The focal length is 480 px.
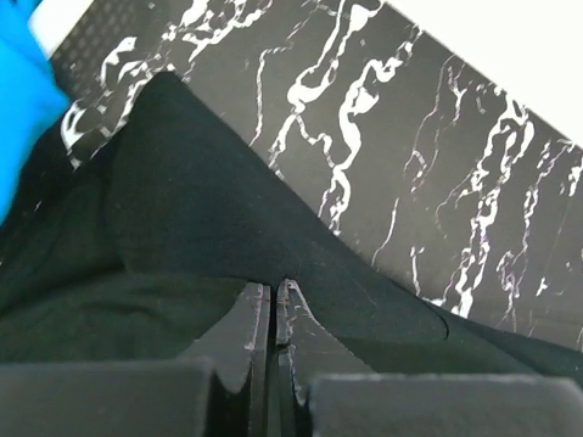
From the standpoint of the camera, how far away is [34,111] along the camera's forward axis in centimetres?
16.8

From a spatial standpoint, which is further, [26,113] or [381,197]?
[381,197]

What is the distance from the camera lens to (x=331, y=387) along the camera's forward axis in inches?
1.34

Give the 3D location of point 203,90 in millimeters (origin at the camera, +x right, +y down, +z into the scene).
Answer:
(-57, -83, 309)

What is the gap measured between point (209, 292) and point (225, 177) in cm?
7.1

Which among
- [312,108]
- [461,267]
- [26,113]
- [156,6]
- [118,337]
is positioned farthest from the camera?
[461,267]

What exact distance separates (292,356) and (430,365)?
254 millimetres

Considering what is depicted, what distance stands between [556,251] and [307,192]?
23.9cm

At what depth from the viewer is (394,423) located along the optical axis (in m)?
0.032

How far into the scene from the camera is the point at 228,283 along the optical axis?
28.5 centimetres

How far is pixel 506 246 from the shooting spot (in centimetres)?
39.4

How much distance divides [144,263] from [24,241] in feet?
0.226

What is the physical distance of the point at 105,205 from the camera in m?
0.273

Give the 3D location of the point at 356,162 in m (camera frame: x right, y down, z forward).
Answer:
(0.046, -0.040, 0.346)

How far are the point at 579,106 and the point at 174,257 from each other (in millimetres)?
356

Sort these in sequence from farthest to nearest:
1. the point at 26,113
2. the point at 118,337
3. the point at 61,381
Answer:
the point at 118,337
the point at 26,113
the point at 61,381

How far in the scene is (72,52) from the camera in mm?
281

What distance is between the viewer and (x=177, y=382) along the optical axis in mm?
34

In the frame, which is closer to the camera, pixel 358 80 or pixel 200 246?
pixel 200 246

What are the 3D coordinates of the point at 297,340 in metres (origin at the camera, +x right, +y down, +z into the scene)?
(0.001, 0.024, 0.094)

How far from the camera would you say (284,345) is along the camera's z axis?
93 mm

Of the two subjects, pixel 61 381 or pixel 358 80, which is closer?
pixel 61 381

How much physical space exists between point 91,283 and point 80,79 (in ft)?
0.398
